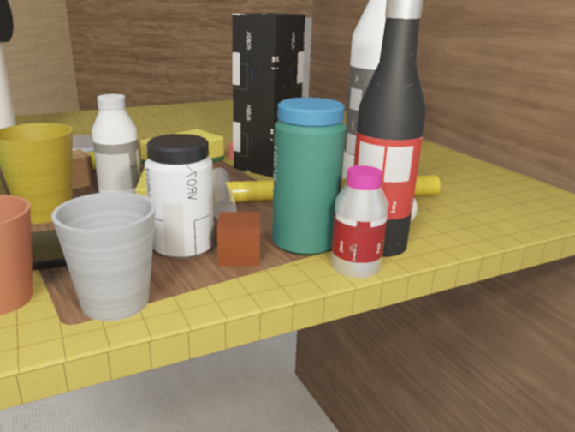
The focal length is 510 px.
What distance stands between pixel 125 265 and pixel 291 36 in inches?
16.33

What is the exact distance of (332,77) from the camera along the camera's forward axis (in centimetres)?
119.8

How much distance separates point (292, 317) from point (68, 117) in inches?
30.49

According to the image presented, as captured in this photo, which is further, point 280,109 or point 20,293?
point 280,109

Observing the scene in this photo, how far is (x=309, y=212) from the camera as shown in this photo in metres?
0.471

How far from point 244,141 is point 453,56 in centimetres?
40.4

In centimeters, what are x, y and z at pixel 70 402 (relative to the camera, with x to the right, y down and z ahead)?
(-64.6, 55.4, 149.6)

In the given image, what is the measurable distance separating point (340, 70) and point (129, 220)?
857 millimetres

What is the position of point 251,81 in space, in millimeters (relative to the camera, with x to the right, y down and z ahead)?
(-48, -176, 669)

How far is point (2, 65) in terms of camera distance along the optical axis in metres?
0.725

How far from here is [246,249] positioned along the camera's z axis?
466 millimetres

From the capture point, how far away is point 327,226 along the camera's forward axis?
48.4 centimetres

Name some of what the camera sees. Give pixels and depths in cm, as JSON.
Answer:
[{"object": "jar", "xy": [307, 174], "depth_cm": 45.7}, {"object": "cup", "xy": [109, 253], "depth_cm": 35.6}, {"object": "block", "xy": [239, 239], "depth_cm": 46.2}]

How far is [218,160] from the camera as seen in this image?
76.3cm

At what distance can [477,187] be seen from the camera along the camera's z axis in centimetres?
69.3

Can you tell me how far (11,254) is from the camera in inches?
14.66
